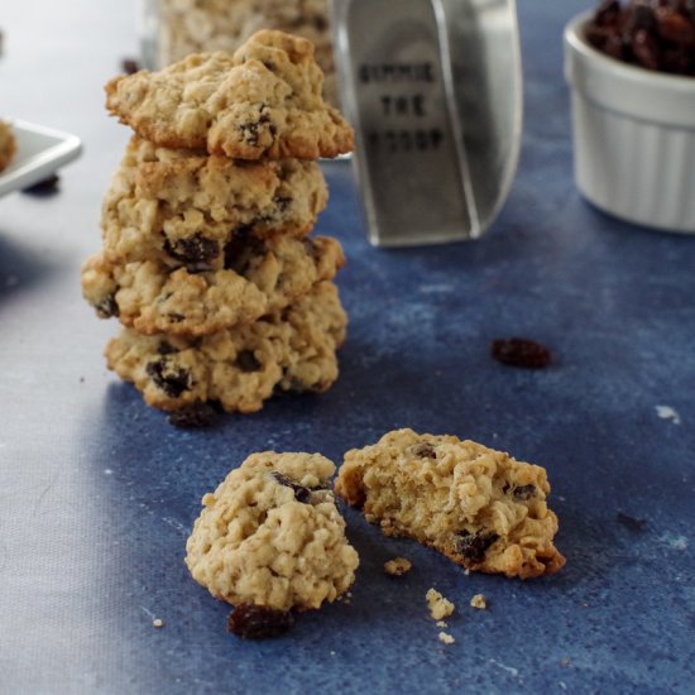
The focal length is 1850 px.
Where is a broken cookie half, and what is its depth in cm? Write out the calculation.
Pixel: (456, 501)
Edges: (345, 458), (562, 556)
Span in pixels = sqrt((562 - 345)^2 + (556 - 458)^2) = 238 px
Real span ≈ 5.2 cm
Distance from the camera = focal length * real span / span in pixels = 1850 * 5.2 / 238 = 40.4 cm
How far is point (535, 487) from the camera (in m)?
0.41
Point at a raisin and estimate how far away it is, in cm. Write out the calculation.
Pixel: (259, 622)
Edges: (228, 621), (293, 622)
Span in pixels = sqrt((293 - 228)^2 + (622 - 621)^2) = 65 px
Real span ≈ 1.3 cm
Distance from the camera = focal length * real span / span in pixels = 1850 * 1.3 / 65 = 37.0 cm
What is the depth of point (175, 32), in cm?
56.1
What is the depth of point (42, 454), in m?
0.43
